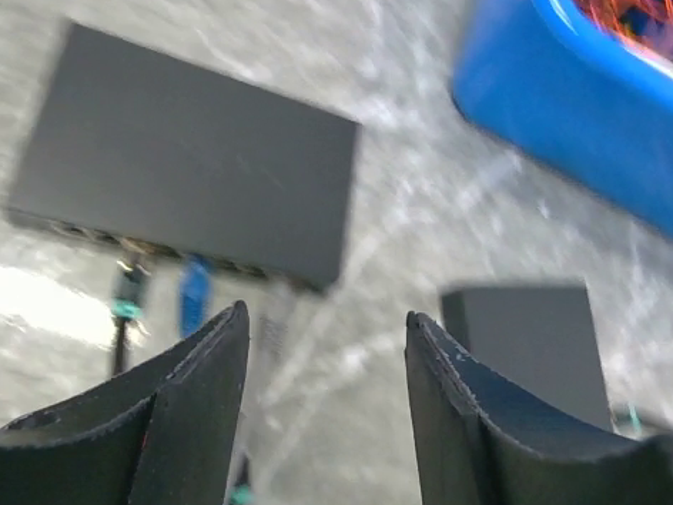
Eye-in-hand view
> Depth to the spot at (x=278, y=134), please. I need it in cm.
About 29.8 cm
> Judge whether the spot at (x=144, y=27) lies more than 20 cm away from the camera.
Yes
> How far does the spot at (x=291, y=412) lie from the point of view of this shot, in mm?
About 287 mm
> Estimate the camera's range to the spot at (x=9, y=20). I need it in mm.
About 284 mm
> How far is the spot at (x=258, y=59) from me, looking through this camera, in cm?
About 33.6 cm
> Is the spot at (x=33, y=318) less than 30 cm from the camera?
Yes
